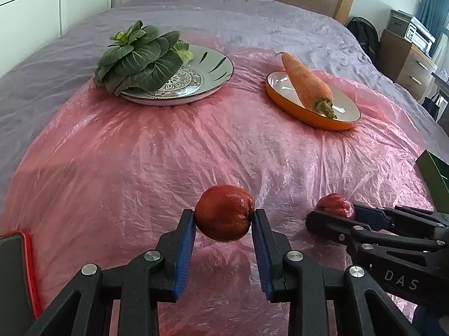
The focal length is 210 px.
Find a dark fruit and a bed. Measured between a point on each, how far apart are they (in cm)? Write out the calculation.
Dark fruit: pixel (224, 217), depth ≈ 10.6 cm
Bed: pixel (221, 14), depth ≈ 73.9 cm
Gap across the image ≈ 64.5 cm
Depth gap = 73.9 − 10.6 = 63.3 cm
Total distance = √(gap across the image² + depth gap²) = √(64.5² + 63.3²) = 90.4 cm
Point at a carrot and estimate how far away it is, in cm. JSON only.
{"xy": [306, 85], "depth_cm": 28.4}
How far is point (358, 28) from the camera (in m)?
1.153
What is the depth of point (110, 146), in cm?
17.0
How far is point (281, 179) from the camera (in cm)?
18.6
